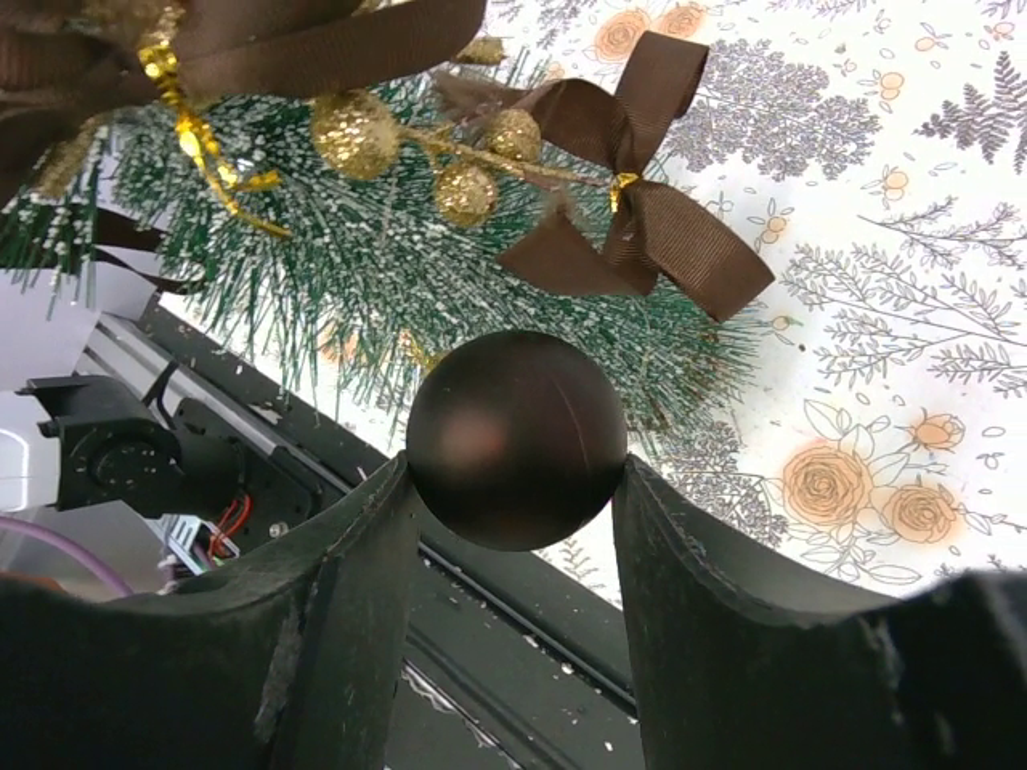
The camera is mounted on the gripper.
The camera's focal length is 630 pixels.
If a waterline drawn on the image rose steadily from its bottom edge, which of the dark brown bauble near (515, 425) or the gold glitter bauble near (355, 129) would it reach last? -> the gold glitter bauble
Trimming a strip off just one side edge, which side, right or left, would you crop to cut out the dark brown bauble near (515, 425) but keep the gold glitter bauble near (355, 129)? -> right
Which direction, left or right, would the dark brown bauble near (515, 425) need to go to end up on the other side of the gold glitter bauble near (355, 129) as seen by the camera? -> left
